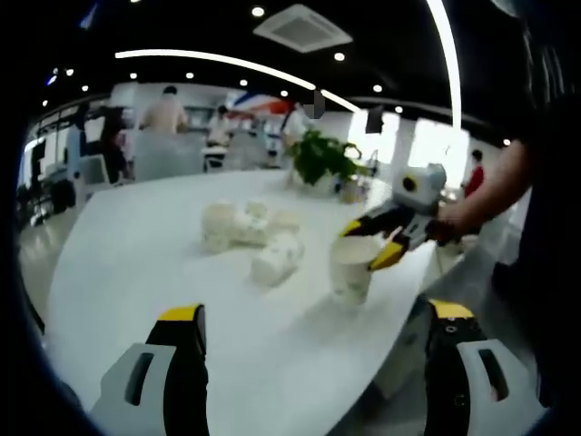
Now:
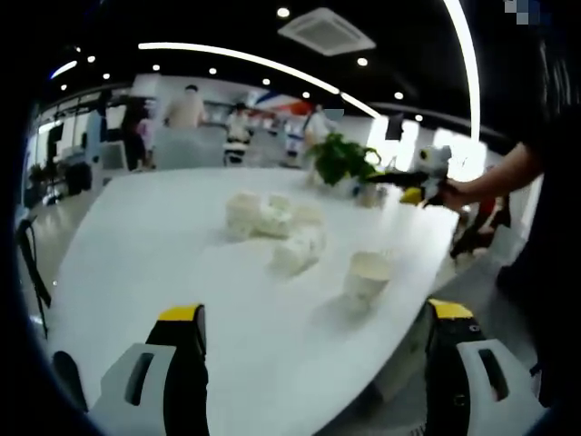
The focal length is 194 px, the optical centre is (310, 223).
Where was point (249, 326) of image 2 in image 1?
[230, 344]
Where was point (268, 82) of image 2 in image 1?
[245, 83]
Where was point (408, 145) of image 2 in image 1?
[390, 137]
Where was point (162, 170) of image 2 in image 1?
[142, 181]
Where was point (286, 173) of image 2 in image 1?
[266, 174]
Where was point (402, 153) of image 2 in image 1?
[383, 145]
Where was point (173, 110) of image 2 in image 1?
[151, 117]
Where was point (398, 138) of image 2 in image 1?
[379, 131]
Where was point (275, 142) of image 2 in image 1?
[255, 142]
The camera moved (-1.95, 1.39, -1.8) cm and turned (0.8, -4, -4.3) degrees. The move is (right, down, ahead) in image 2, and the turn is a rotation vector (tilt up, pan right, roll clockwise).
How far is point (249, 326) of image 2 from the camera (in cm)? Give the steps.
In image 1: (230, 344)
Lens distortion: too large to triangulate
Depth by eye: about 21.9 cm
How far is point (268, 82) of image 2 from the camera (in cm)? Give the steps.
In image 1: (245, 83)
Lens distortion: too large to triangulate
Depth by eye: about 425.7 cm
